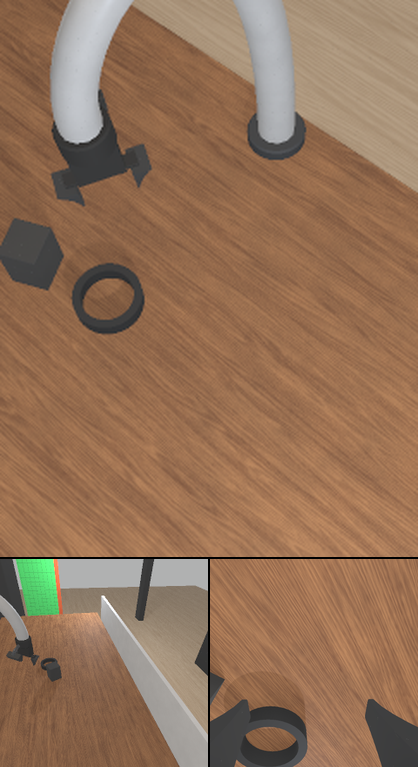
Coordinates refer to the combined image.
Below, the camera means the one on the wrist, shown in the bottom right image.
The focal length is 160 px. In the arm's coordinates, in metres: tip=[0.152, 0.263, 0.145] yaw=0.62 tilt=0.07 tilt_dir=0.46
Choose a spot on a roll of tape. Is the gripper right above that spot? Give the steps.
Roll of tape: at (278, 757)
Going straight down, the gripper lands at: (302, 656)
Error right in the picture ≈ -0.040 m
Error up in the picture ≈ -0.156 m
Picture right, in the arm's axes = (cos(yaw), sin(yaw)) = (cos(0.62), sin(0.62)) = (0.814, 0.581)
Picture up, in the arm's axes = (-sin(yaw), cos(yaw)) = (-0.581, 0.814)
Move = error right × picture right + error up × picture up = -0.040 × (0.814, 0.581) + (-0.156) × (-0.581, 0.814) = (0.058, -0.150) m
Target = tip + move = (0.152, 0.263) + (0.058, -0.150) = (0.210, 0.113) m
Distance to move = √(0.058² + (-0.150)²) = 0.161 m
Lined up (within 0.02 m)? 0.161 ≥ 0.02, so no
